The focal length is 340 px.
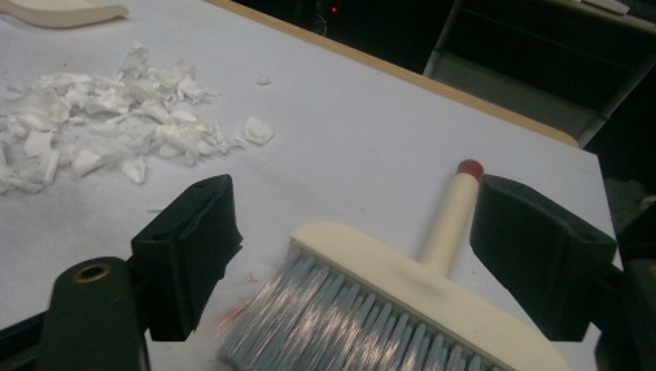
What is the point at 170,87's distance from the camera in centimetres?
32.3

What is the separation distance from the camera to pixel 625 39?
1.207 meters

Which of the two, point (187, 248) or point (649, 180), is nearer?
point (187, 248)

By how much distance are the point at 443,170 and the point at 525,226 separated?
0.246m

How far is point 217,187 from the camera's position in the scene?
0.086m

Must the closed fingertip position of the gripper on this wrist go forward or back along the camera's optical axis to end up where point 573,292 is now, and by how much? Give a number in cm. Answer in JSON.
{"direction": "back", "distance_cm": 4.5}

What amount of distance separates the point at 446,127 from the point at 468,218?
0.500ft

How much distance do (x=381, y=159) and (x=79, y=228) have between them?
0.748ft

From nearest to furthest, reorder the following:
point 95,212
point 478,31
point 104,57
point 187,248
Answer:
1. point 187,248
2. point 95,212
3. point 104,57
4. point 478,31

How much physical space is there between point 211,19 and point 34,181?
0.359m

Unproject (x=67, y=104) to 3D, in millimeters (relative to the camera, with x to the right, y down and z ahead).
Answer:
(-201, -62, 257)

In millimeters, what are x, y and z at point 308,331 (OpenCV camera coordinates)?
(-9, 72, 164)

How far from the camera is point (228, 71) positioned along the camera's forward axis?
370mm

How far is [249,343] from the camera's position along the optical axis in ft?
0.524

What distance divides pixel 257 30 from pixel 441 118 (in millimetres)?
291

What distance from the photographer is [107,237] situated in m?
0.192

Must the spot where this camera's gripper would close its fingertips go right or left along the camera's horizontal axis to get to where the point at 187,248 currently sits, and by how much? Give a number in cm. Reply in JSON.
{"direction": "left", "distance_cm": 3.7}

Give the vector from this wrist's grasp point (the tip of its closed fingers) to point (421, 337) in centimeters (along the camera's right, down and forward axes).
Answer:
(3.9, 7.0, 5.6)

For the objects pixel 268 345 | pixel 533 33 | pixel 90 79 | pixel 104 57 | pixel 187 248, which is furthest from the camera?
pixel 533 33

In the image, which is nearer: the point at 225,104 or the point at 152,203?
the point at 152,203

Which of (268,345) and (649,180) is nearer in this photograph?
(268,345)

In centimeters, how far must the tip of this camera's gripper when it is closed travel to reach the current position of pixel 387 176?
18.2

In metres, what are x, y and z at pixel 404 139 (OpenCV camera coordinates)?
(0.078, -0.046, 0.340)

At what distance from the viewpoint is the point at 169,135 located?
0.268 m

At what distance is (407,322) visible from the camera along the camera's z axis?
17.4cm

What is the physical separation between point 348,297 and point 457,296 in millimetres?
62

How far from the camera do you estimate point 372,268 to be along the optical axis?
189mm
